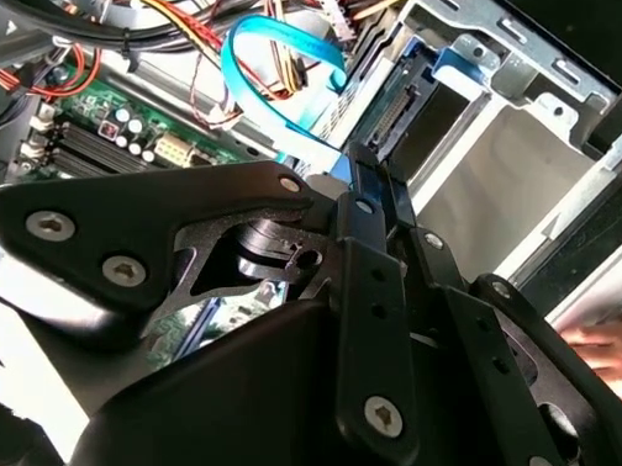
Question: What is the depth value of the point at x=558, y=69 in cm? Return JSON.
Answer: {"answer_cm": 14.4}

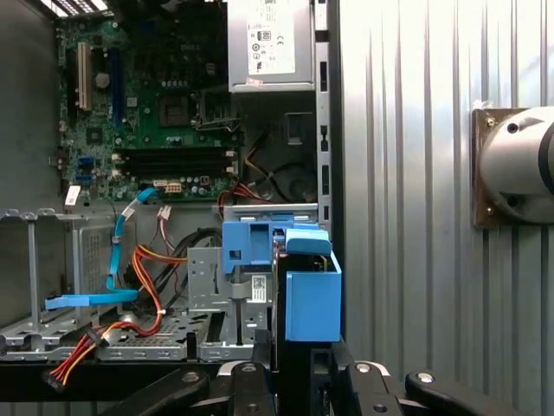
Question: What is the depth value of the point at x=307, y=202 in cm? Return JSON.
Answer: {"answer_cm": 44.5}

